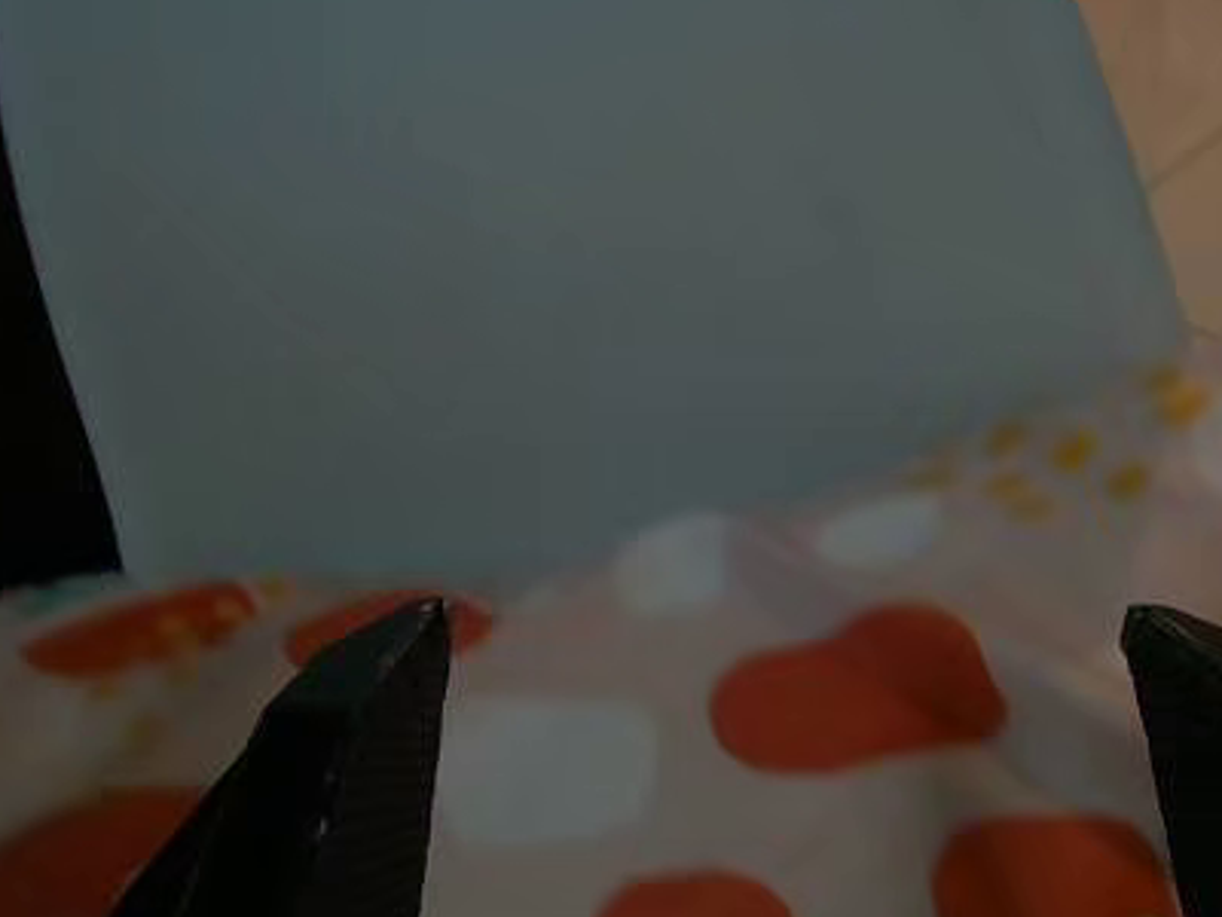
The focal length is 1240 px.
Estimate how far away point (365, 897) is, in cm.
8.6
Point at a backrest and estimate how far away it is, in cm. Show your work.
Position in the image: (542, 154)
Endpoints: (16, 172), (1131, 172)
Size in pixels = 1131 - 16 = 1115 px
True size ≈ 35.5 cm
Distance = focal length × true size / size in pixels = 1240 × 35.5 / 1115 = 39.5 cm
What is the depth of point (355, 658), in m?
0.099
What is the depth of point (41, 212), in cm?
40.7
